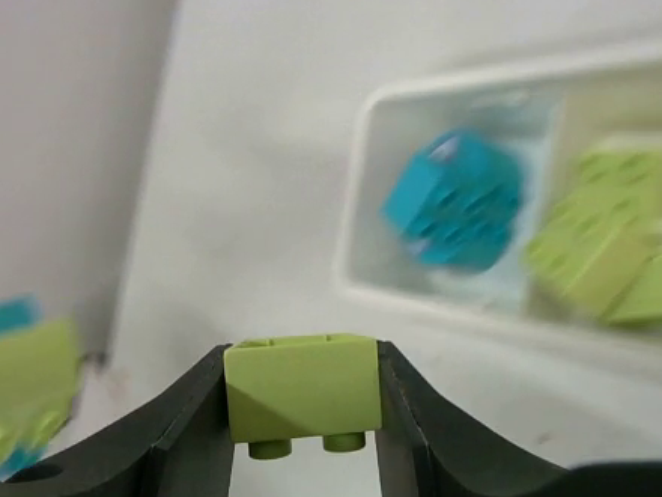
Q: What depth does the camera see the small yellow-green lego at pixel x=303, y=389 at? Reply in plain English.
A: From where the picture was taken, the small yellow-green lego at pixel x=303, y=389 is about 12cm away.
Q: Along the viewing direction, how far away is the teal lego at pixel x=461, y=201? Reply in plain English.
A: Along the camera's viewing axis, the teal lego at pixel x=461, y=201 is 25cm out.
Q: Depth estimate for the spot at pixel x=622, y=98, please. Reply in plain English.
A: The range from the camera to the spot at pixel x=622, y=98 is 20cm.
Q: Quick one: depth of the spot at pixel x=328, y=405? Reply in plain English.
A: The z-distance from the camera to the spot at pixel x=328, y=405 is 12cm.
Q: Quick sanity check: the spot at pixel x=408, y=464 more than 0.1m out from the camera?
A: no
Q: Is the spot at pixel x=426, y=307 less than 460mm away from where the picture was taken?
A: yes
